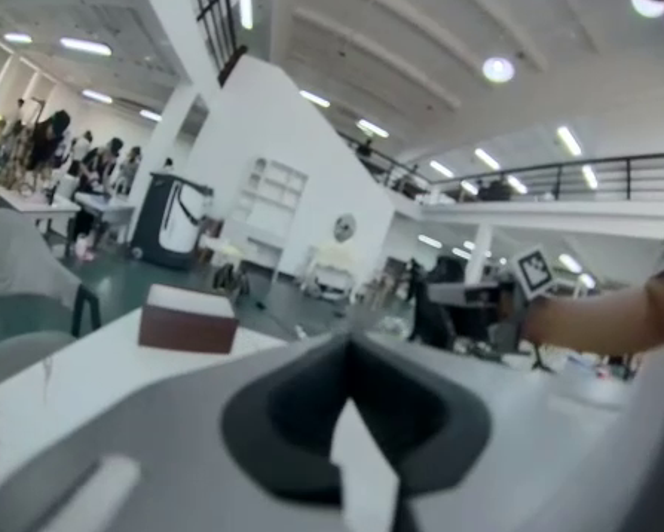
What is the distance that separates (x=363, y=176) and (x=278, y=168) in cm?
161.6

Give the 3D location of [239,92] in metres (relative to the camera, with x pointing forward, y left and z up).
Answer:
(3.079, 1.698, 2.982)

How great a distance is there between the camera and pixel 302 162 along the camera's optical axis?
3.61 m

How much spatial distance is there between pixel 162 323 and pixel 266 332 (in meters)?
1.80

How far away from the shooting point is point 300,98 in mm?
3331

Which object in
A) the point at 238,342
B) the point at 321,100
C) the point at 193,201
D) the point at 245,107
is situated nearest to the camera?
the point at 238,342

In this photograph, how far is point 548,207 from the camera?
2.64 m

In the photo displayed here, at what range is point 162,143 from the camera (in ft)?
7.53

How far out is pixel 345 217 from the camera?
4085 mm

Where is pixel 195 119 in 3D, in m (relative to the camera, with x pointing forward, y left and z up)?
(4.180, 3.355, 3.346)

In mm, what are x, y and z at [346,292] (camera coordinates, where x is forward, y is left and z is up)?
(4159, -271, -484)

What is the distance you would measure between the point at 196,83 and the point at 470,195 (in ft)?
20.81

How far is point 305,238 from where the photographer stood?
13.116ft

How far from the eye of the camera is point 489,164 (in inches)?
243.40

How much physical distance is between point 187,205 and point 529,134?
7790 millimetres

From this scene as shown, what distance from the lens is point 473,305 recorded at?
29.3 cm

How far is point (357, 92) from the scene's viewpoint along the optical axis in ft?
19.57

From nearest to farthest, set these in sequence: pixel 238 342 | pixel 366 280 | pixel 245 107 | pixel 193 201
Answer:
pixel 238 342 < pixel 193 201 < pixel 245 107 < pixel 366 280

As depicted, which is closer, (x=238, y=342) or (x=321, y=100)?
(x=238, y=342)

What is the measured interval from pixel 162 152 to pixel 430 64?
6.28m

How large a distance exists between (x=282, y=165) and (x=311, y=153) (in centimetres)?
56.4

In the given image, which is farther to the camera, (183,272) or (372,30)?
(372,30)

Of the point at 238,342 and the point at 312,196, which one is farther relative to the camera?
the point at 312,196
